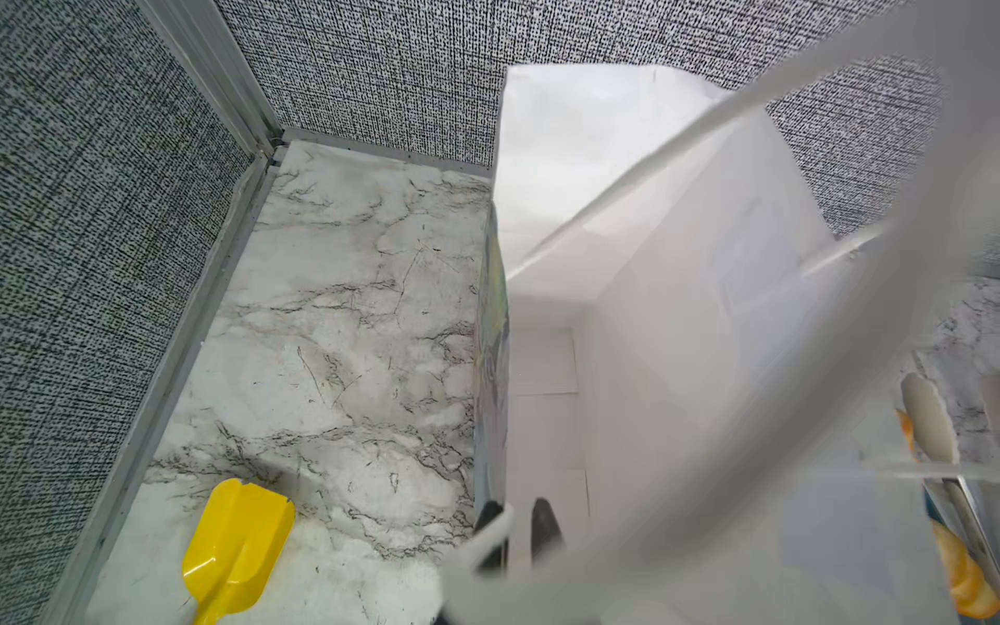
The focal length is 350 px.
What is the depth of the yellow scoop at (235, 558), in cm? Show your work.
True size ≈ 6.5 cm
Opposite edges: (191, 540), (270, 573)
Size in the image = √((270 − 191)² + (573 − 540)²) = 86 px
Distance = focal length × true size / size in the image = 350 × 6.5 / 86 = 26.5 cm
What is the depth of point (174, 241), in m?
0.376
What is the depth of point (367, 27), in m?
0.348
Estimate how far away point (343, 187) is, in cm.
41.6
